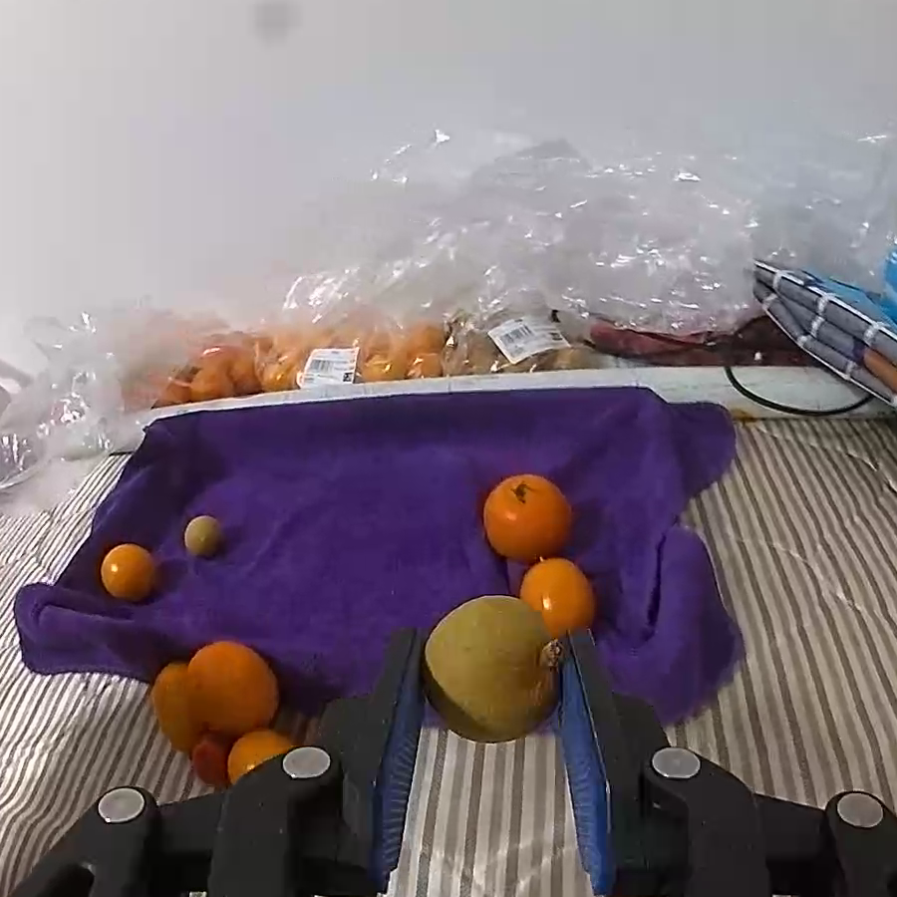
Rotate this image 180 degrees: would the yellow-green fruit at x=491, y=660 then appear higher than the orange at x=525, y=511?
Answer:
yes
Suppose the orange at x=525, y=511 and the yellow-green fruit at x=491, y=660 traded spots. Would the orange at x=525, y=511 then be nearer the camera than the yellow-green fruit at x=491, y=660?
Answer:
yes
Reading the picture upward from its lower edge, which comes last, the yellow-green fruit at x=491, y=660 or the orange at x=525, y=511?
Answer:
the orange
